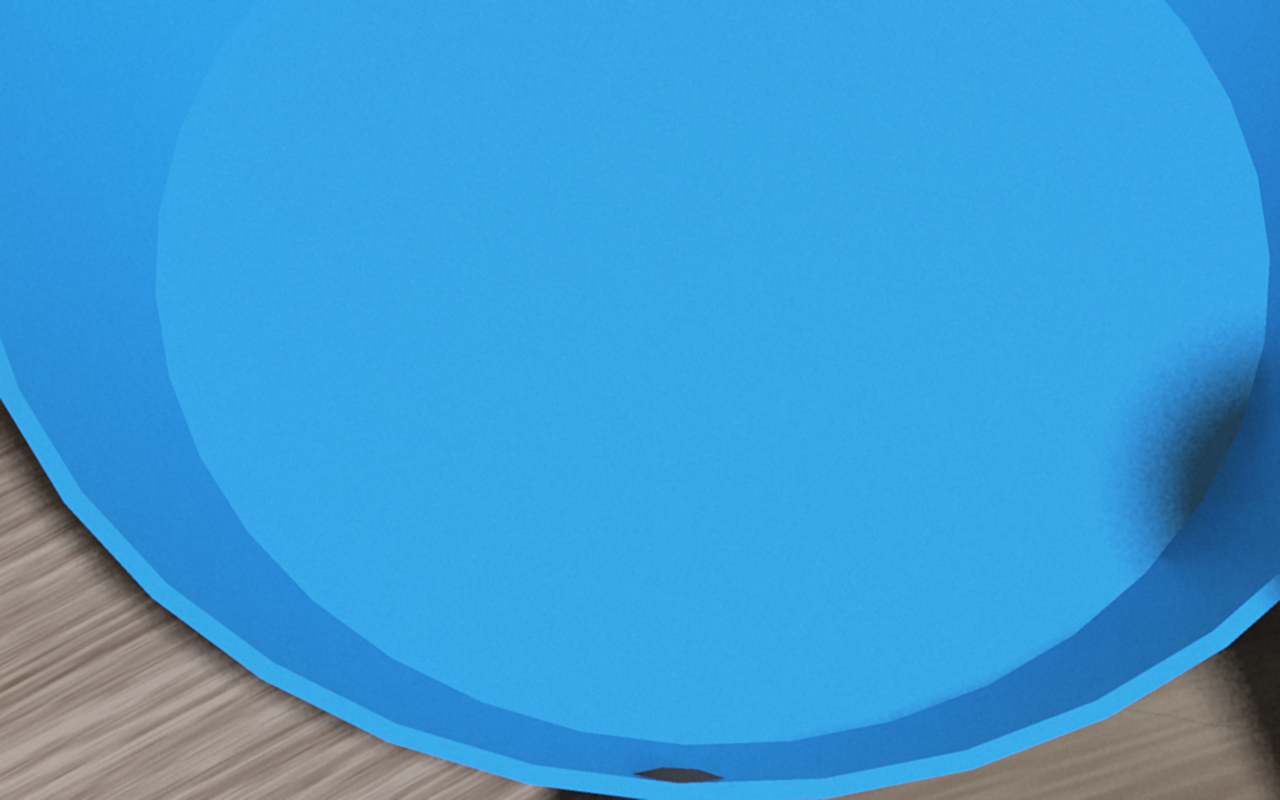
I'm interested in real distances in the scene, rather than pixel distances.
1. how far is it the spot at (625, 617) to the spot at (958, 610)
5.2 centimetres.
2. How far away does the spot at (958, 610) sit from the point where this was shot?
53.1 centimetres.
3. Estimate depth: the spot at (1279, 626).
53.4 centimetres.
